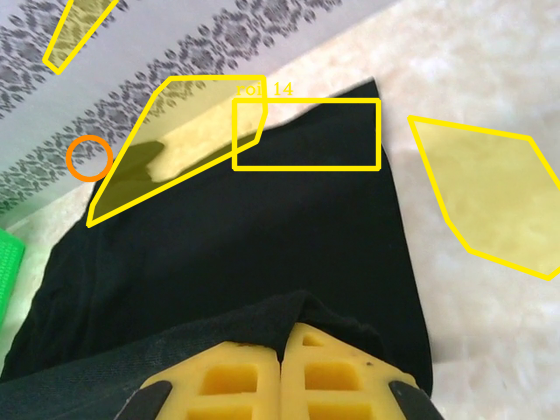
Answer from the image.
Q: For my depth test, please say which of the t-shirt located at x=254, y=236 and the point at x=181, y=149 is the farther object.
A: point at x=181, y=149
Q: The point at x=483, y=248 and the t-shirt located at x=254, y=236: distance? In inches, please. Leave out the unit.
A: 8
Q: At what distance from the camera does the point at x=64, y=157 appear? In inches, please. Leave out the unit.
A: 24
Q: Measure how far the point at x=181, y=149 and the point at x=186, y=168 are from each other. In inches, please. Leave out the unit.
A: 2
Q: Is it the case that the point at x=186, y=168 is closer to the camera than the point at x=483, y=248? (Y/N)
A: N
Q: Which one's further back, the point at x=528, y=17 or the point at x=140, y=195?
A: point at x=140, y=195
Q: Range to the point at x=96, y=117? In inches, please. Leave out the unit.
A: 21
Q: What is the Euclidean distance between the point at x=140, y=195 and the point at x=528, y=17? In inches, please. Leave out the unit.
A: 19
